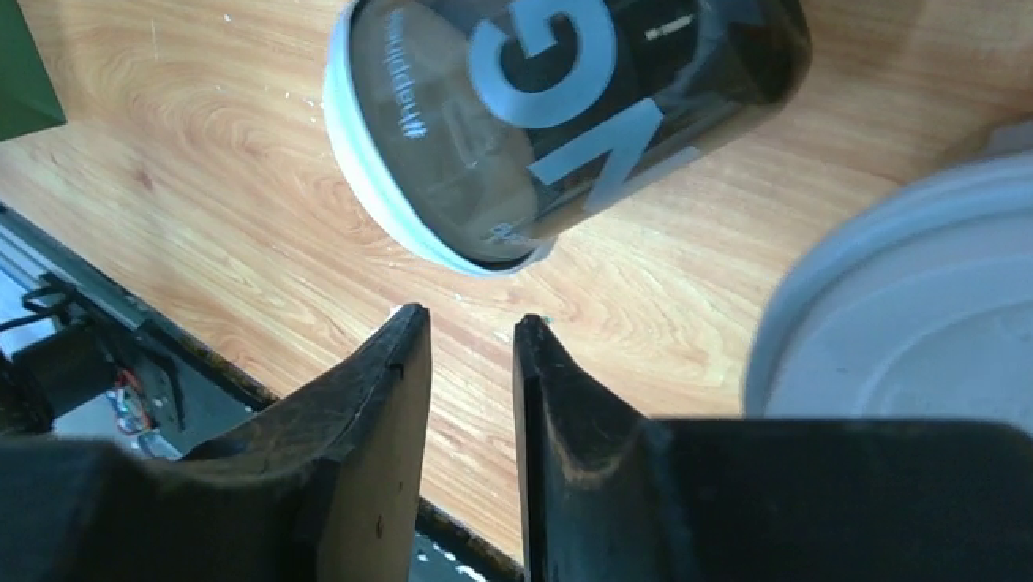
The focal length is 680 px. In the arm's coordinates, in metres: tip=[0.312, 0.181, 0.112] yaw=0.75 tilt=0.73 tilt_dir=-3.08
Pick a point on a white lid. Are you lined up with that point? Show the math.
White lid: pixel (362, 163)
Spot straight below the gripper: (649, 189)
Offset right in the picture ~ -0.024 m
Offset up in the picture ~ 0.032 m
Picture right, in the arm's axes = (cos(yaw), sin(yaw)) = (cos(0.75), sin(0.75)) = (0.732, 0.682)
Picture up, in the arm's axes = (-sin(yaw), cos(yaw)) = (-0.682, 0.732)
Move = offset right * picture right + offset up * picture up = -0.024 * (0.732, 0.682) + 0.032 * (-0.682, 0.732) = (-0.039, 0.007) m
Target = tip + move = (0.312, 0.181) + (-0.039, 0.007) = (0.273, 0.188) m
Length of the move = sqrt((-0.039)**2 + 0.007**2) = 0.040 m
Lined up (within 0.02 m)? 0.040 >= 0.02, so no
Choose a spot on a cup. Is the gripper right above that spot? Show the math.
Cup: pixel (552, 67)
Spot straight below the gripper: (649, 189)
Offset right in the picture ~ 0.012 m, ignoring height (the point only appears left of the landing spot because of the viewpoint)
Offset up in the picture ~ 0.053 m
Picture right, in the arm's axes = (cos(yaw), sin(yaw)) = (cos(0.75), sin(0.75)) = (0.732, 0.682)
Picture up, in the arm's axes = (-sin(yaw), cos(yaw)) = (-0.682, 0.732)
Move = offset right * picture right + offset up * picture up = 0.012 * (0.732, 0.682) + 0.053 * (-0.682, 0.732) = (-0.027, 0.047) m
Target = tip + move = (0.312, 0.181) + (-0.027, 0.047) = (0.285, 0.228) m
Length of the move = sqrt((-0.027)**2 + 0.047**2) = 0.054 m
Lined up (within 0.02 m)? 0.054 >= 0.02, so no
